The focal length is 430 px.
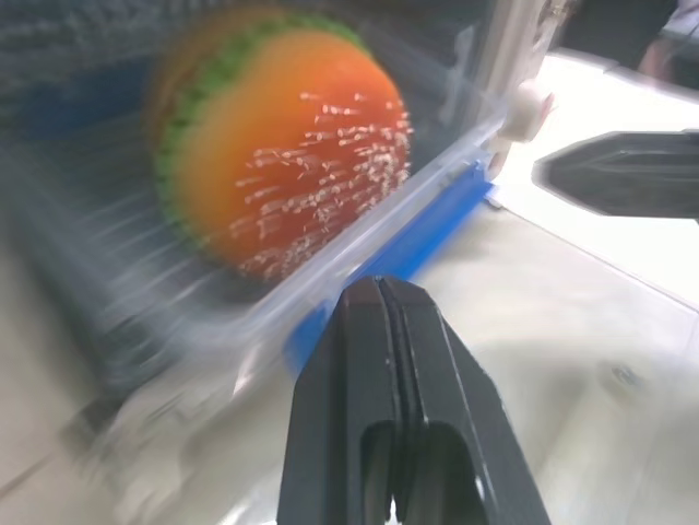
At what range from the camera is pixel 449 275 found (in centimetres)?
25.1

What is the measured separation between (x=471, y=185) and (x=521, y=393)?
0.413ft

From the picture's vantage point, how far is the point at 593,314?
0.789 feet

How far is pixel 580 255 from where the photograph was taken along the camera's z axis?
276 millimetres

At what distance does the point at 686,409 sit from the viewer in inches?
7.95

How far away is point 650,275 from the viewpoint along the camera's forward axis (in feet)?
0.879

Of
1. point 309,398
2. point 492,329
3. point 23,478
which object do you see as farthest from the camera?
point 492,329

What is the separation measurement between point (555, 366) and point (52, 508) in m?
0.221

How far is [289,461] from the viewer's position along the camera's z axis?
0.189 feet

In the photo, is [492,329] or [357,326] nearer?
[357,326]

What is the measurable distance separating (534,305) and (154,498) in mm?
205

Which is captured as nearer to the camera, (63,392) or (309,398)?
(309,398)

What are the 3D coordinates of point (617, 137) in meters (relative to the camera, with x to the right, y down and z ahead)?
(0.102, -0.048, 0.162)

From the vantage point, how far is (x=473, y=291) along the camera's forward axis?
0.245m

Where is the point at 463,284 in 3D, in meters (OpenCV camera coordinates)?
(0.065, 0.012, 0.247)

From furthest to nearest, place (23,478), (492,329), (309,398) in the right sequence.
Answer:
1. (492,329)
2. (23,478)
3. (309,398)

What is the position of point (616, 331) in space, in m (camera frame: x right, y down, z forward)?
(0.146, 0.037, 0.233)

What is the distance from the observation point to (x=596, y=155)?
6.45 inches

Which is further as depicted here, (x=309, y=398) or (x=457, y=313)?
(x=457, y=313)

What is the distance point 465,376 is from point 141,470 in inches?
5.92

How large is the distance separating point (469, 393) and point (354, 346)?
1.8cm

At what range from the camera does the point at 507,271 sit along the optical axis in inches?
10.20

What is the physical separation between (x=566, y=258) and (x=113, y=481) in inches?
10.55
